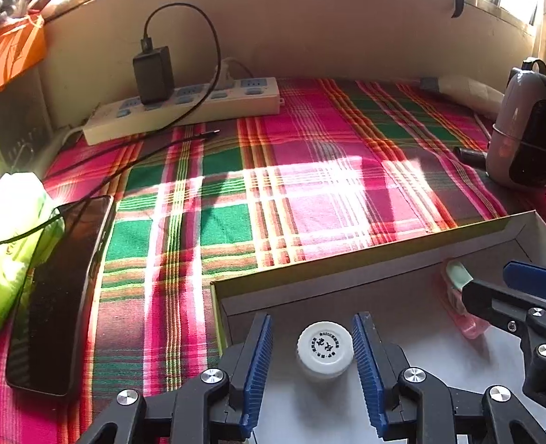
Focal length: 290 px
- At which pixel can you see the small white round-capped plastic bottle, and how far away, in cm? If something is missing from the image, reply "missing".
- column 324, row 350, 12.1 centimeters
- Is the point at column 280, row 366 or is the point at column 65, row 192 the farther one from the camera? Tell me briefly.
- The more distant is the point at column 65, row 192.
